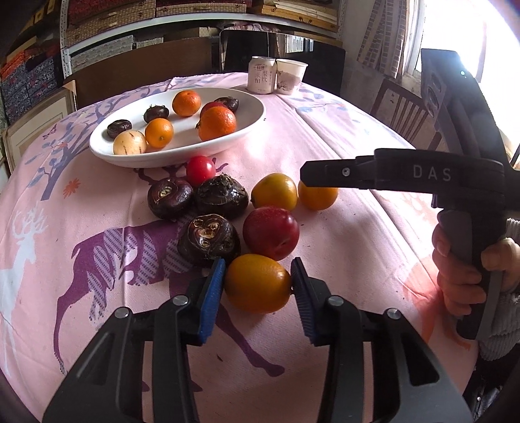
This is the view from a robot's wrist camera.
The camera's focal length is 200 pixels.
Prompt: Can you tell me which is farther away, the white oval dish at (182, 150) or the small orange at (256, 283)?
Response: the white oval dish

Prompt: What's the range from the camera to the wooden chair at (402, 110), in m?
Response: about 0.611 m

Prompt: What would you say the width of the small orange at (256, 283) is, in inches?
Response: about 1.5 in

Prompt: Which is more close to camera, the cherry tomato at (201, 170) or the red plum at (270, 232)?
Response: the red plum

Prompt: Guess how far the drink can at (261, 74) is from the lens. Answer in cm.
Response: about 36.3 cm

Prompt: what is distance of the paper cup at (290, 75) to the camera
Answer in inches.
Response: about 14.5 in

